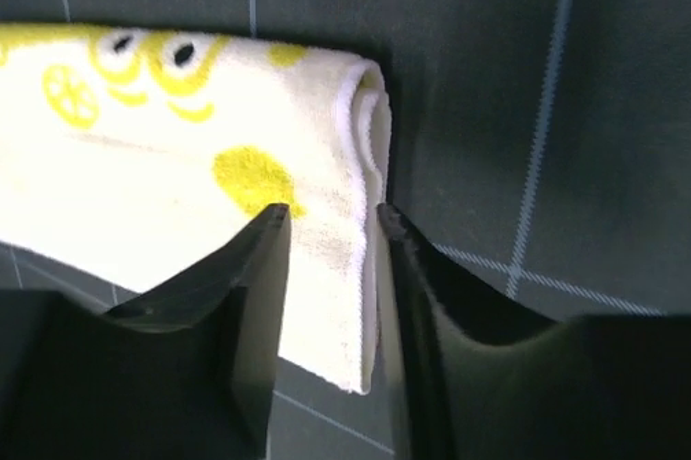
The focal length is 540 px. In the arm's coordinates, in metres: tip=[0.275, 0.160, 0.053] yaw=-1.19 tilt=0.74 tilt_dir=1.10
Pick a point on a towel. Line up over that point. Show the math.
Towel: at (113, 153)
Going straight down, the gripper lands at: (377, 184)
Error right in the picture ~ -0.125 m
Error up in the picture ~ -0.011 m, after correcting for the viewing angle (in raw pixels, the point is above the landing spot)
Picture right, in the arm's axes = (cos(yaw), sin(yaw)) = (cos(-1.19), sin(-1.19)) = (0.372, -0.928)
Picture up, in the arm's axes = (-sin(yaw), cos(yaw)) = (0.928, 0.372)
Move = error right * picture right + error up * picture up = -0.125 * (0.372, -0.928) + (-0.011) * (0.928, 0.372) = (-0.057, 0.112) m
Goal = tip + move = (0.275, 0.160) + (-0.057, 0.112) = (0.218, 0.272) m
Length of the move = sqrt((-0.057)**2 + 0.112**2) = 0.126 m
Lined up before the move (within 0.02 m)? 0.126 >= 0.02, so no
